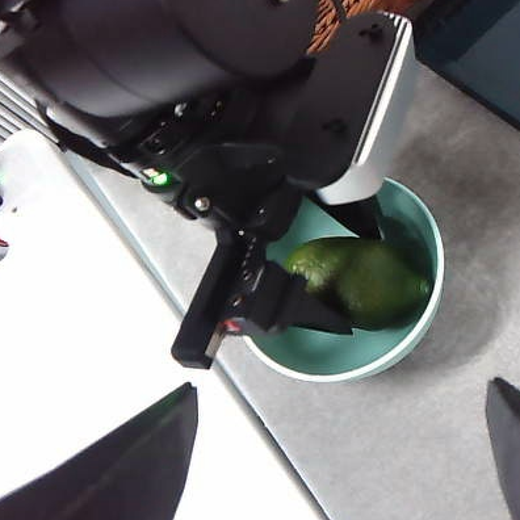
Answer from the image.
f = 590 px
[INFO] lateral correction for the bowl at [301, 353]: Left
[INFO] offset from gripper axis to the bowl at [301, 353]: Left: 22mm; down: 100mm
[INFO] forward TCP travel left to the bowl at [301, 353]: 187mm
